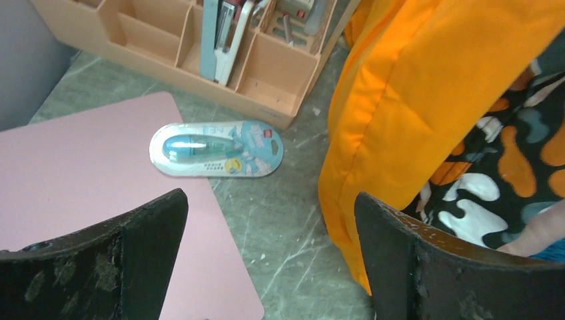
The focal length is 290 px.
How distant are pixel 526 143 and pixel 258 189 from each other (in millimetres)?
272

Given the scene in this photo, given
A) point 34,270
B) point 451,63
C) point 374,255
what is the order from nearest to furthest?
point 34,270 < point 374,255 < point 451,63

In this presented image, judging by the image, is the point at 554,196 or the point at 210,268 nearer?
the point at 554,196

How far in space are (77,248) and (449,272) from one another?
0.301 ft

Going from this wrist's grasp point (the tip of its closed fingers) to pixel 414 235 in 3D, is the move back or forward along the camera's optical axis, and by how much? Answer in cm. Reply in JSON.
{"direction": "back", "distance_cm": 6.2}

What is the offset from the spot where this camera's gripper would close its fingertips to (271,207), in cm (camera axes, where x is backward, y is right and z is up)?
(-22.1, -0.7, -4.0)

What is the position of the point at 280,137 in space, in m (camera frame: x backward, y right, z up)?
(-0.404, -0.002, 0.035)

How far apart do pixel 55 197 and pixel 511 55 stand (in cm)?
40.9

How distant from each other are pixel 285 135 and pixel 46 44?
0.322 m

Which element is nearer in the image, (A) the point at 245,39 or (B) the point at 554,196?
(B) the point at 554,196

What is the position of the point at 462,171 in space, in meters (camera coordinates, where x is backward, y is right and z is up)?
(-0.203, 0.129, -0.006)

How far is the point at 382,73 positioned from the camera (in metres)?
0.189

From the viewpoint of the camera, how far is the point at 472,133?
0.193 metres

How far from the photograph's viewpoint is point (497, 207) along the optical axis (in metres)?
0.190

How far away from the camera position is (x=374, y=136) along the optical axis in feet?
0.686

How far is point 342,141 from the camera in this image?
0.766 feet

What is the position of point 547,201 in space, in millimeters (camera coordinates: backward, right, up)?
(-168, 157, -23)

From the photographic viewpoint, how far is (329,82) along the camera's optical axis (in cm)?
45.2

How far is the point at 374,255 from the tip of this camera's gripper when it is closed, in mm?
58

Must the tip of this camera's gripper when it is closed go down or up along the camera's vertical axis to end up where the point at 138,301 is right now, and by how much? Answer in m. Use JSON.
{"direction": "down", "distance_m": 0.031}

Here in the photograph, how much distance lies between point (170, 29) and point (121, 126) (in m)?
0.139

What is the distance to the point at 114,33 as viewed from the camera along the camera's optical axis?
34.4 cm

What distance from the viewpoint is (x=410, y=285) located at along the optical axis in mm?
84

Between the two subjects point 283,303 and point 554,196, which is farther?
point 283,303

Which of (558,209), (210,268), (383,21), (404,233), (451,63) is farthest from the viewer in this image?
(210,268)

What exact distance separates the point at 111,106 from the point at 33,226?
157 mm

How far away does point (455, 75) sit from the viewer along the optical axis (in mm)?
152
